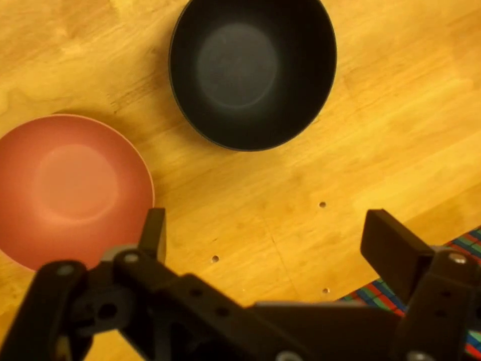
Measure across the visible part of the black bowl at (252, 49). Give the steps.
Actual size ≈ 16.7 cm
Edges: (170, 75), (334, 75)
Size in pixels = 334 - 170 = 164 px
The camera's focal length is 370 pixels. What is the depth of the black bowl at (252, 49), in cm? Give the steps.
Distance = focal length * actual size / size in pixels = 370 * 16.7 / 164 = 37.7 cm
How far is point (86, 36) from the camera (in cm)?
38.7
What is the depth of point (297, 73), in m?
0.407
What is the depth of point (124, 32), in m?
0.392
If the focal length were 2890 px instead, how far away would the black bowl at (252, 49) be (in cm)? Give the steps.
Distance = focal length * actual size / size in pixels = 2890 * 16.7 / 164 = 294.3 cm
